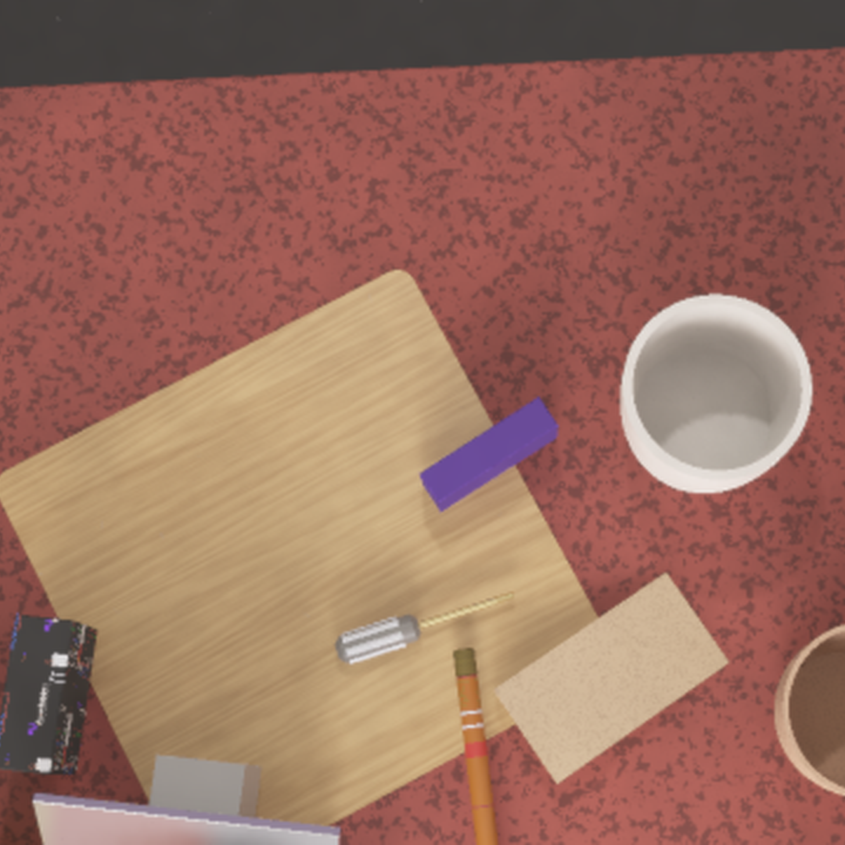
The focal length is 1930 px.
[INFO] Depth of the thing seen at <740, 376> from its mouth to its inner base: 3.2 inches
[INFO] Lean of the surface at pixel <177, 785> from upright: 90 deg
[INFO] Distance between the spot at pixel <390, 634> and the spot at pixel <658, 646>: 5.7 inches
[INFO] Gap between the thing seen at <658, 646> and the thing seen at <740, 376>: 1.8 inches
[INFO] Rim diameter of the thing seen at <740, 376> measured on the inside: 3.4 inches
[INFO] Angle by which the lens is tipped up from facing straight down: 11 deg
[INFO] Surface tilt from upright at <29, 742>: 90 deg
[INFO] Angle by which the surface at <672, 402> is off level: 0 deg
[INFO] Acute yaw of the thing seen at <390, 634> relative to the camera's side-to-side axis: 17 deg
